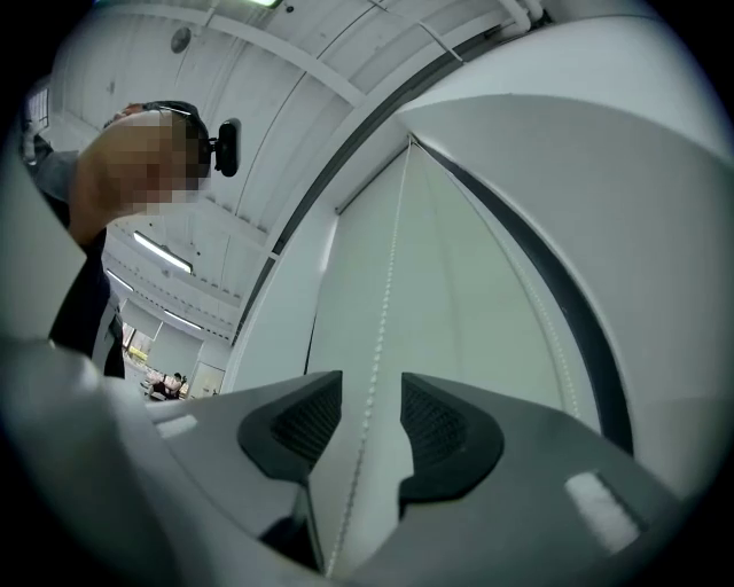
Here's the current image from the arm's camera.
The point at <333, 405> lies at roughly 8.7 cm from the camera.
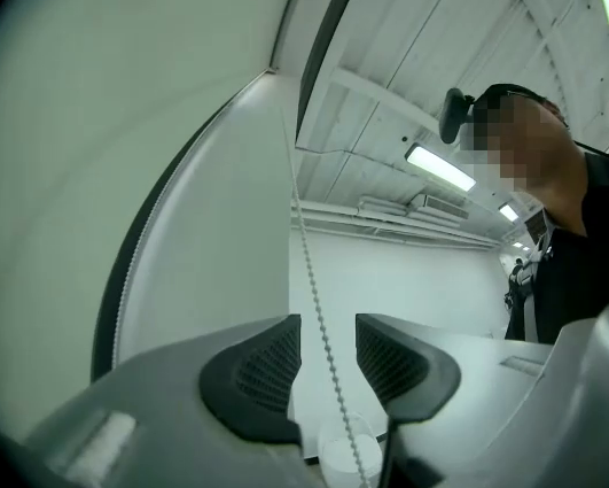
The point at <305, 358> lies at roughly 144.2 cm from the camera.
